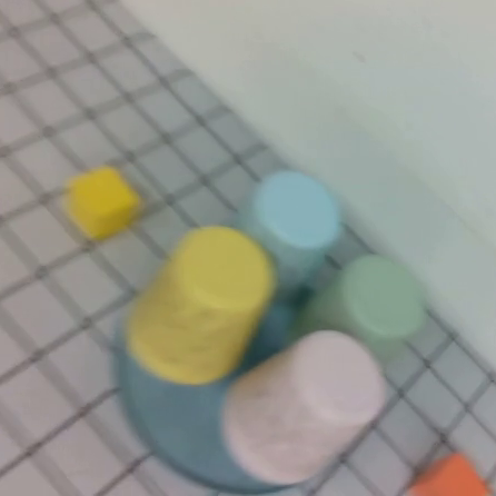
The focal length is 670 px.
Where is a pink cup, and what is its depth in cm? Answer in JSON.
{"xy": [301, 408], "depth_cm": 37.5}
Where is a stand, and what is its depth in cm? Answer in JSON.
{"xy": [161, 413], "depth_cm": 47.9}
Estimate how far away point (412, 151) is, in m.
0.550
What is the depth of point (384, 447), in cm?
54.2
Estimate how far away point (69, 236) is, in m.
0.521
